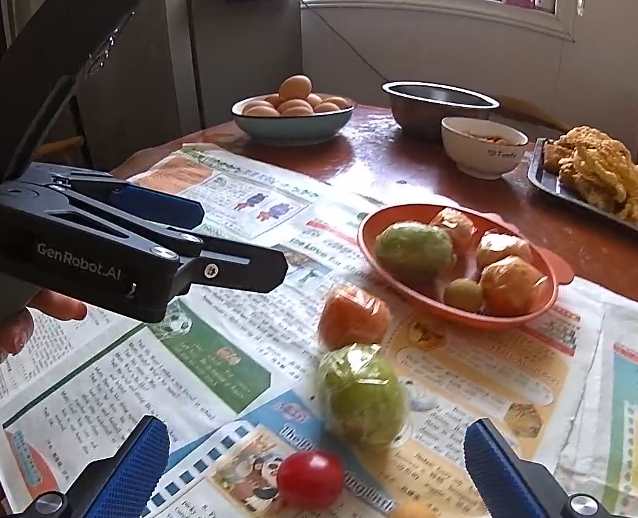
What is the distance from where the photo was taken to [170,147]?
0.571 metres

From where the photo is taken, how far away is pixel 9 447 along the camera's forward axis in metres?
0.162

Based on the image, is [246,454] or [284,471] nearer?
[284,471]

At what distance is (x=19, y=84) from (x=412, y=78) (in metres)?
1.323

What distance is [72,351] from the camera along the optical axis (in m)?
0.230

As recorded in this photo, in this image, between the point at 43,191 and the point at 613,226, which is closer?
the point at 43,191

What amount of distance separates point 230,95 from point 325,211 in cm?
79.3

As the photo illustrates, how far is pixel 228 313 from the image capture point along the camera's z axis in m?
0.259

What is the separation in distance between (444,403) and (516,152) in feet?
1.137

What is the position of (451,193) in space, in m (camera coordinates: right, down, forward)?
(0.148, -0.077, 0.420)

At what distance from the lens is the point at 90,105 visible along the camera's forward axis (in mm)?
992

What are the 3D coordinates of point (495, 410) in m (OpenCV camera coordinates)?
(0.099, 0.081, 0.191)

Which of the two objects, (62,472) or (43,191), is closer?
(43,191)

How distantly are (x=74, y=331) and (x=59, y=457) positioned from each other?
108 mm

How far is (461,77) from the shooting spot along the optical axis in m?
1.145

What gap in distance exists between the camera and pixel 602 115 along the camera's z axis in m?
0.973

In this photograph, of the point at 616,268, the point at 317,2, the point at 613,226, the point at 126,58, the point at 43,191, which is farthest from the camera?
the point at 317,2

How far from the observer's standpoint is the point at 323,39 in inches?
48.47

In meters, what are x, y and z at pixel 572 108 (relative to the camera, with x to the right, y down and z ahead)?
(0.816, -0.527, 1.019)

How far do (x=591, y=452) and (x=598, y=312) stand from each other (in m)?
0.132

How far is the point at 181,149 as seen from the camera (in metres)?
0.526

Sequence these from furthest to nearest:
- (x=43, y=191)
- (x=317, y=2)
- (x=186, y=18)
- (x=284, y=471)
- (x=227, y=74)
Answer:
(x=317, y=2), (x=227, y=74), (x=186, y=18), (x=284, y=471), (x=43, y=191)

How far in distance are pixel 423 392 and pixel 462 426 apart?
31 millimetres
